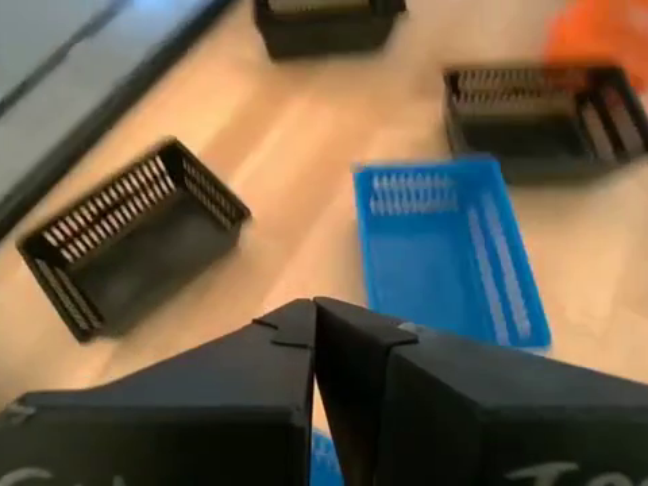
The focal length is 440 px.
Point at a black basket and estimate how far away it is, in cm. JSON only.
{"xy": [142, 234], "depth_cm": 41.6}
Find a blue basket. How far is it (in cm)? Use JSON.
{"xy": [450, 282], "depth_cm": 37.9}
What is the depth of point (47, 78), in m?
1.68
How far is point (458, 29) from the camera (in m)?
0.53
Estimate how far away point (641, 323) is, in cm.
36.0
